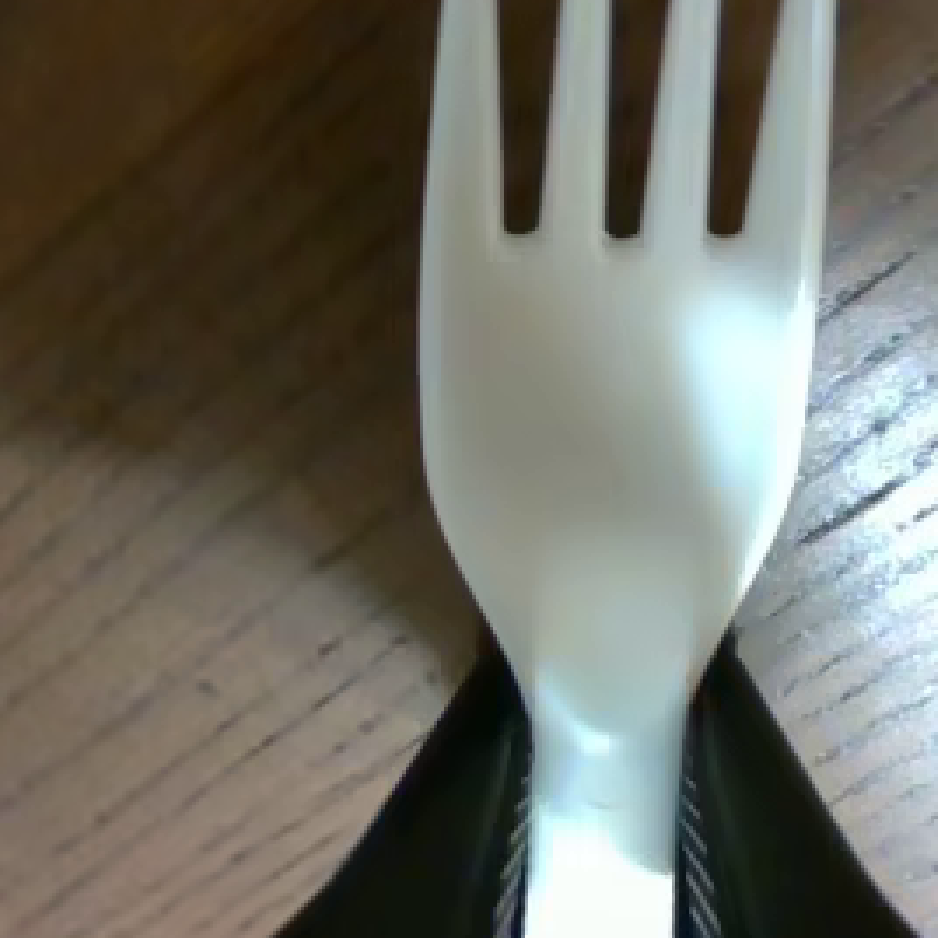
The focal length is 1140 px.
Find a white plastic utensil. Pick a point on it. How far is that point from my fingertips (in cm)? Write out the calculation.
Where the fingertips would meet: pixel (596, 744), depth ≈ 9.5 cm
White plastic utensil: pixel (614, 348), depth ≈ 7.5 cm
Ahead = object depth - fingertip depth = 7.5 - 9.5 = -2.0 cm
Right of the fingertips ≈ 0.1 cm
Down from the fingertips ≈ -3.3 cm
Straight-line distance = √(ahead² + right² + down²) = √((-2.0)² + 0.1² + (-3.3)²) = 3.9 cm
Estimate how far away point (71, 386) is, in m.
0.08
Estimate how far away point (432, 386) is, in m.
0.08
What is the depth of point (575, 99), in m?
0.07
